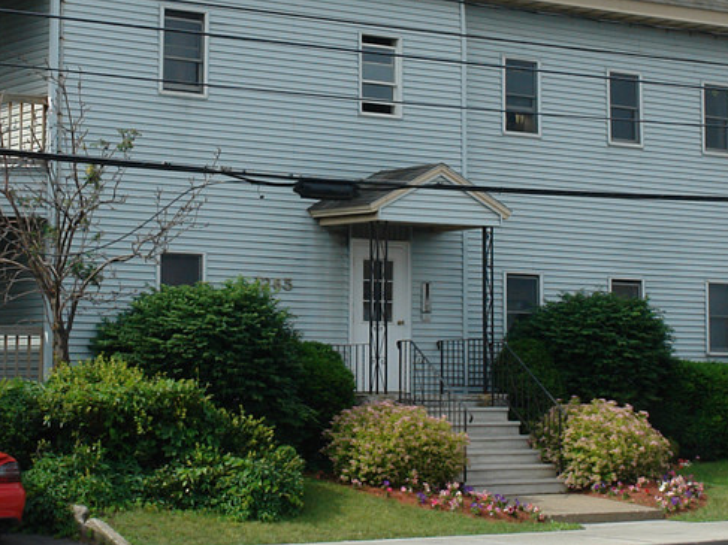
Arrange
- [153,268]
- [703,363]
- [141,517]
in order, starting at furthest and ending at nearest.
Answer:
1. [703,363]
2. [153,268]
3. [141,517]

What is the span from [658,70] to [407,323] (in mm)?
7343

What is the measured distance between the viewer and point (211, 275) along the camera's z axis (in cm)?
2430

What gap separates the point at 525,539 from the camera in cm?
1958

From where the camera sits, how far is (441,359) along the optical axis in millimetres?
25784

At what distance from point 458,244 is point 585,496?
519 cm

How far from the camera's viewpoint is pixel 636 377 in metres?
26.4

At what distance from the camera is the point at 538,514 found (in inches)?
847

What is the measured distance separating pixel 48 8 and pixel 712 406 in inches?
491

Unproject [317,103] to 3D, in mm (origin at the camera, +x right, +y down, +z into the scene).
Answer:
(-716, -2607, 25529)

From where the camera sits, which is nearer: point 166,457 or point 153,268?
point 166,457

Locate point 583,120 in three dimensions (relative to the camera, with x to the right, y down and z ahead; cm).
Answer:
(382, -265, 2881)

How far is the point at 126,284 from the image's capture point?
23.4m

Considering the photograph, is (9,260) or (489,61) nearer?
(9,260)

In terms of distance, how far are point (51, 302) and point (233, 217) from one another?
13.1 feet

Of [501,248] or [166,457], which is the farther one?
[501,248]

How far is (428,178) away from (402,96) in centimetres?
208

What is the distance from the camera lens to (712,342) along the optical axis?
3028cm

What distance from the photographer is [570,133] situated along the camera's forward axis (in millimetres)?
28671

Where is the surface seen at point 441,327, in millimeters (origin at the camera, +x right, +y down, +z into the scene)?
(1242, 878, 26665)

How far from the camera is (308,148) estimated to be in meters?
25.4

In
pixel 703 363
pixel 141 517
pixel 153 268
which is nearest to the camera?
pixel 141 517

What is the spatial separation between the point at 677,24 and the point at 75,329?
12.9 metres
